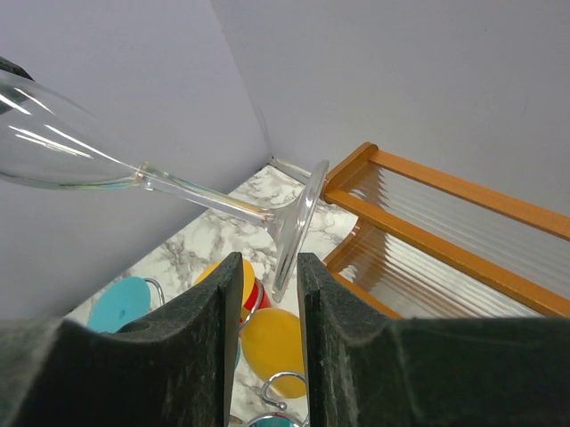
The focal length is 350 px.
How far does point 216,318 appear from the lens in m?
0.089

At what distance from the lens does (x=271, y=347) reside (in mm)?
356

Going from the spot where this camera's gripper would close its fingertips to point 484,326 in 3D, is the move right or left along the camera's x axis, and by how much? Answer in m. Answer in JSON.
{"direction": "right", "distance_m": 0.026}

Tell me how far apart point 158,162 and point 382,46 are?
57.5 centimetres

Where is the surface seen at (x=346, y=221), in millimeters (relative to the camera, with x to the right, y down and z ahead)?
(134, 13, 793)

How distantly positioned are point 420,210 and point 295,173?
530 mm

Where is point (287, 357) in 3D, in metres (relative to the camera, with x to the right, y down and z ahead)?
(0.001, 0.147, 0.362)

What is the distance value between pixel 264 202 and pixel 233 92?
0.953 ft

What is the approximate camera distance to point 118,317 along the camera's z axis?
33.6 centimetres

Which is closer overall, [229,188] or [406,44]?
[406,44]

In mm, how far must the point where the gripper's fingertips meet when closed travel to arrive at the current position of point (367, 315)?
73

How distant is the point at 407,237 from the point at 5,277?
0.825 meters

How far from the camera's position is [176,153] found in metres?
0.868

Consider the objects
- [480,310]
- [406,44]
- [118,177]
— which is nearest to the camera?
[118,177]

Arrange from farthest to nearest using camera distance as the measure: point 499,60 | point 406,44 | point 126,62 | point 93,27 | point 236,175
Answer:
point 236,175, point 126,62, point 93,27, point 406,44, point 499,60

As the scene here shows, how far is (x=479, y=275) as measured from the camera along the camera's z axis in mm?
318

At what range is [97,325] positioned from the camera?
338 millimetres

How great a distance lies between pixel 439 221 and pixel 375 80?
0.251 metres

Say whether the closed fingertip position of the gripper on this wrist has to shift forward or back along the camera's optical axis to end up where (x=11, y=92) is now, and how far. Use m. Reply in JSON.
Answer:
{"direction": "forward", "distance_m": 0.035}

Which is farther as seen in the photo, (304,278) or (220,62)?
(220,62)

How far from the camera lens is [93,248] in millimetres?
835

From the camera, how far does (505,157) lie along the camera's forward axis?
47.2 centimetres

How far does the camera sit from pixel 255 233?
84.0cm

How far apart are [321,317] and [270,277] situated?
2.180 ft

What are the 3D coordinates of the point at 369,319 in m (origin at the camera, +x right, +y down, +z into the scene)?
(0.018, 0.023, 0.077)

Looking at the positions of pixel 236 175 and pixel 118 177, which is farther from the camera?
pixel 236 175

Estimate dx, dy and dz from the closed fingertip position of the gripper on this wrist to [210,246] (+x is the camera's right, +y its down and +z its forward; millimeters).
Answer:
(-177, 58, 698)
